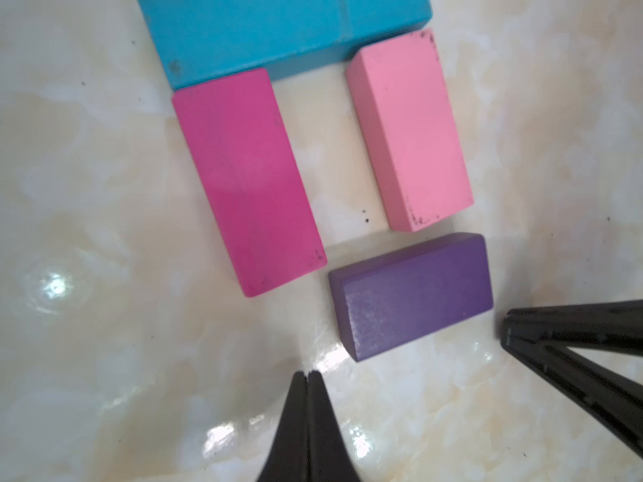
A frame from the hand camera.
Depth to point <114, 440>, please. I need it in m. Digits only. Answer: 0.088
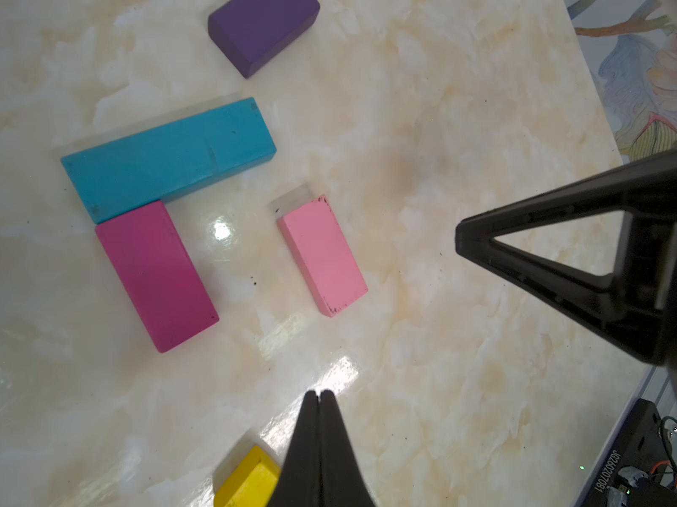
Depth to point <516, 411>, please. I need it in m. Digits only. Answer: 0.245
